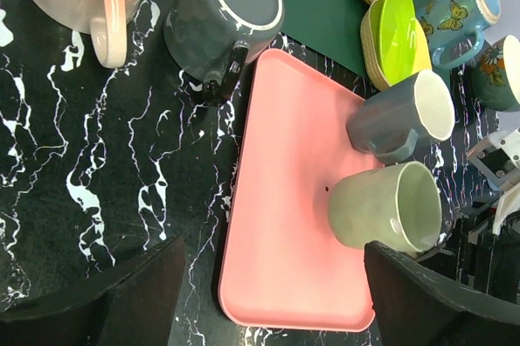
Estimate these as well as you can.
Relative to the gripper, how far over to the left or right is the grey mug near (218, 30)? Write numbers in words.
Five centimetres to the left.
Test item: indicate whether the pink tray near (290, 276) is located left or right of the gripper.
Right.
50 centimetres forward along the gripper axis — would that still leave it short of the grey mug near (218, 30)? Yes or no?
No.
